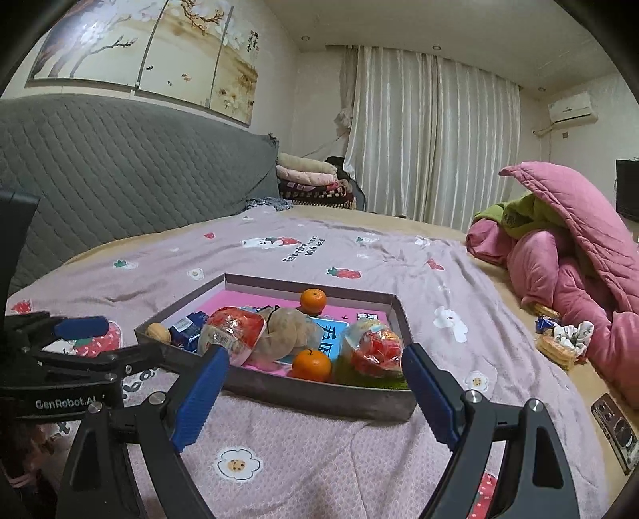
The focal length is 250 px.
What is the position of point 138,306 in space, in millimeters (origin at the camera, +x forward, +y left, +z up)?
(329, 300, -45)

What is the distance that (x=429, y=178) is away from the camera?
2.389 metres

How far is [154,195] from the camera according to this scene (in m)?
0.756

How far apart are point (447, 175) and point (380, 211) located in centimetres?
92.0

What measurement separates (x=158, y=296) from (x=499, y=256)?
1.019 metres

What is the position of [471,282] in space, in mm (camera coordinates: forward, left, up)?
(509, -373, -7)

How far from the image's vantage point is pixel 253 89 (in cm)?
154.8

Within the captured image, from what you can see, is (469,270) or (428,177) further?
(428,177)

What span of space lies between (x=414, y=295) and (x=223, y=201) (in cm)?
112.7

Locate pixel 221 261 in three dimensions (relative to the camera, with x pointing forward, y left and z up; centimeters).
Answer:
(52.2, 21.5, 3.9)

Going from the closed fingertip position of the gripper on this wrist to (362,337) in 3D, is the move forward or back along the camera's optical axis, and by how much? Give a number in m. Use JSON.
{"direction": "forward", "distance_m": 0.075}

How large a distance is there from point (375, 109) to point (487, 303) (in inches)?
107.10

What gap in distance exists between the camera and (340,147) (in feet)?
8.370

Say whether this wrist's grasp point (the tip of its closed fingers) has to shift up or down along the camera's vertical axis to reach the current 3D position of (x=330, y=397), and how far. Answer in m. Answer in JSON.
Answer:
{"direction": "down", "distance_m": 0.060}

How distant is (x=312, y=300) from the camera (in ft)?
1.161

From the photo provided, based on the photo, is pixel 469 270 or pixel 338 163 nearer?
pixel 469 270

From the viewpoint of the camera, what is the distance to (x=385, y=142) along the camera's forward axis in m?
2.382

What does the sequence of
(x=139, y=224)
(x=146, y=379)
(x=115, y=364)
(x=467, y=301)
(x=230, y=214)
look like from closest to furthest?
(x=115, y=364) < (x=146, y=379) < (x=467, y=301) < (x=139, y=224) < (x=230, y=214)

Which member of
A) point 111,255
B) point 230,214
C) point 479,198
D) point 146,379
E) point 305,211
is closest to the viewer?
point 146,379

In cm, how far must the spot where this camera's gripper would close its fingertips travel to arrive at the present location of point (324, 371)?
9.5

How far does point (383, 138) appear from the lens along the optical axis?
2366 millimetres

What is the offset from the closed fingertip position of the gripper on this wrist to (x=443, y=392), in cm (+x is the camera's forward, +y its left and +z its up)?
(-5.6, -4.4, -0.4)

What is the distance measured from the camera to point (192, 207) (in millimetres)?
986

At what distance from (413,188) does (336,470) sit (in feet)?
9.271

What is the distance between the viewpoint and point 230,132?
3.979 feet

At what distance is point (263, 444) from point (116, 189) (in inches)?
34.45

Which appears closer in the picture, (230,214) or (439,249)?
(439,249)
